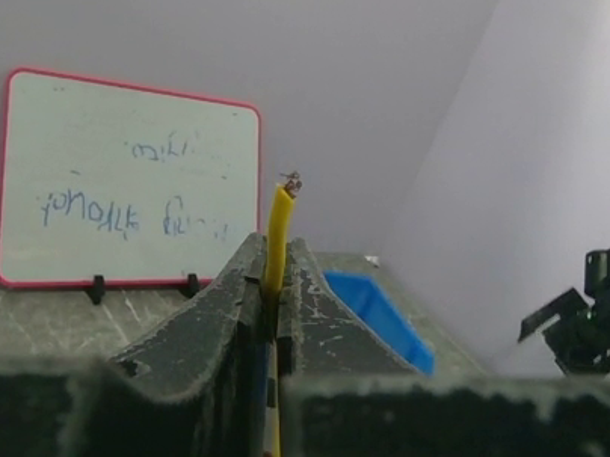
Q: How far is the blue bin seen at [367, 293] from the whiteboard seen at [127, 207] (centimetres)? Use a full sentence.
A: The distance of the blue bin seen at [367, 293] from the whiteboard seen at [127, 207] is about 40.8 centimetres.
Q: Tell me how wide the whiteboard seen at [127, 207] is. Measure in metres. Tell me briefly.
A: Measured across, the whiteboard seen at [127, 207] comes to 0.409 metres.
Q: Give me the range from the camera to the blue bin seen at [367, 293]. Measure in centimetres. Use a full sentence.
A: Relative to the camera, the blue bin seen at [367, 293] sits at a depth of 107.1 centimetres.
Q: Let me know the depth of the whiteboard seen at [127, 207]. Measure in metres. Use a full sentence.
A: Looking through the camera, the whiteboard seen at [127, 207] is about 0.976 metres away.
